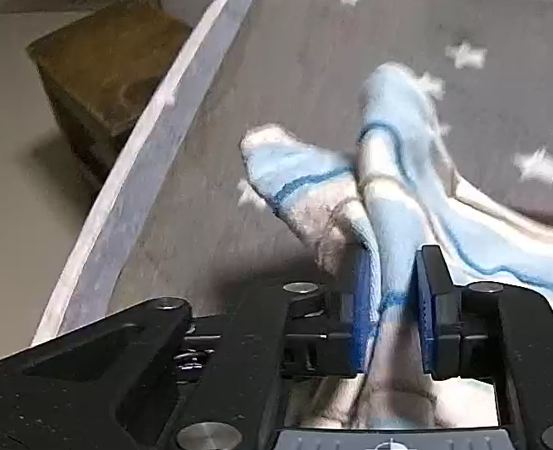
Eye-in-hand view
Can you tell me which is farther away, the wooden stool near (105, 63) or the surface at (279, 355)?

the wooden stool near (105, 63)

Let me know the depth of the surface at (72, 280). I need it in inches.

about 11.8 inches

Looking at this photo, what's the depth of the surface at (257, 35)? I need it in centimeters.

about 45.5 centimeters

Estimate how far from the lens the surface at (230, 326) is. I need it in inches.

about 3.9 inches

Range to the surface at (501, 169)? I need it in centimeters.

about 33.2 centimeters

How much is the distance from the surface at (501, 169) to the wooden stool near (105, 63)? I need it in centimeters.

about 79.0 centimeters

